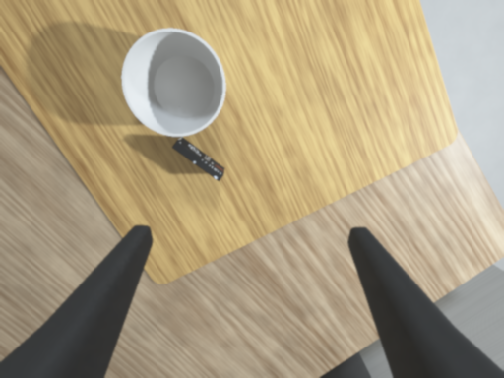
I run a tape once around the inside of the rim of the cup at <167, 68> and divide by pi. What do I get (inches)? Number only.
3.3

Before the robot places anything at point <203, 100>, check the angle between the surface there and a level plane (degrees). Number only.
0

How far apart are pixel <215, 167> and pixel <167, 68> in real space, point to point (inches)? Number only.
4.4

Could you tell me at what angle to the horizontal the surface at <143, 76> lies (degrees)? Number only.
74

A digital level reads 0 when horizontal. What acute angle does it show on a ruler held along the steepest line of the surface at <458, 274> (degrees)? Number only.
0

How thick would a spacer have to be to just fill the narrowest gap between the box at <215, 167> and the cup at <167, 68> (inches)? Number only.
0.3

